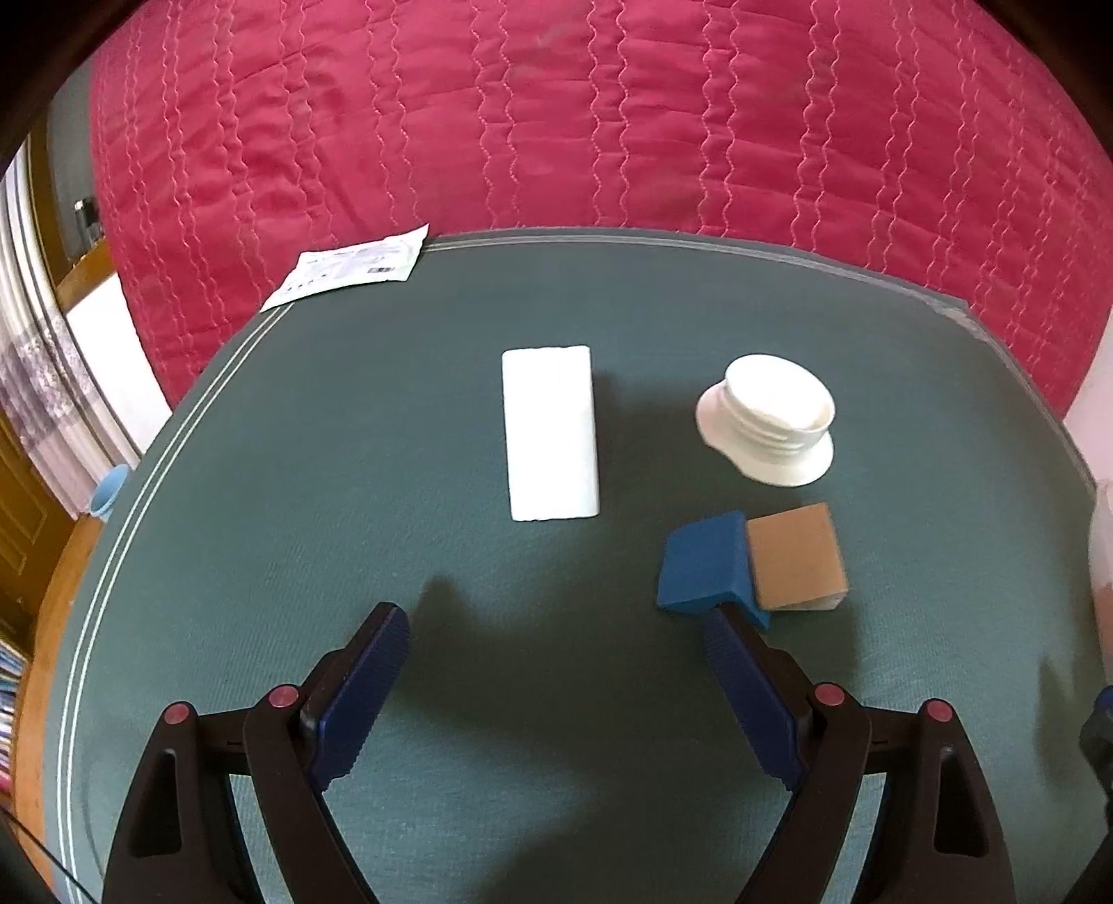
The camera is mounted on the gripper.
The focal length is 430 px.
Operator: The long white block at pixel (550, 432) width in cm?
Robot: 3.1 centimeters.
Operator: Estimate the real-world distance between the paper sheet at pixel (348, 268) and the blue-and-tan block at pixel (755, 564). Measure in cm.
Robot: 37.3 centimeters.
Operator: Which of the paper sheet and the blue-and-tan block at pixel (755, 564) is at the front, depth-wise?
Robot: The blue-and-tan block.
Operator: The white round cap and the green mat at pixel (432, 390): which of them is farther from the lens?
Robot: The green mat.
